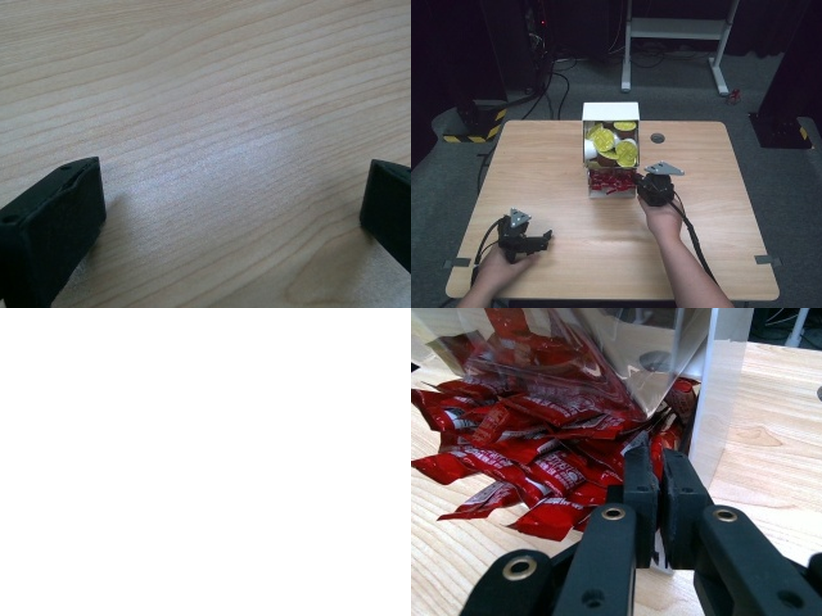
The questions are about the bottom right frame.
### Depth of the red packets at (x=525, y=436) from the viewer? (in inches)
5.0 inches

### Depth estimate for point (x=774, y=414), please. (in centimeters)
26.3 centimeters

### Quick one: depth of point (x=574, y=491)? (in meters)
0.124 meters

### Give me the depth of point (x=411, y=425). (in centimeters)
34.0 centimeters

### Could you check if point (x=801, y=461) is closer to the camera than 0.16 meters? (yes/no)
no

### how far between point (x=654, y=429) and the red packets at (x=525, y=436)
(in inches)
2.4 inches

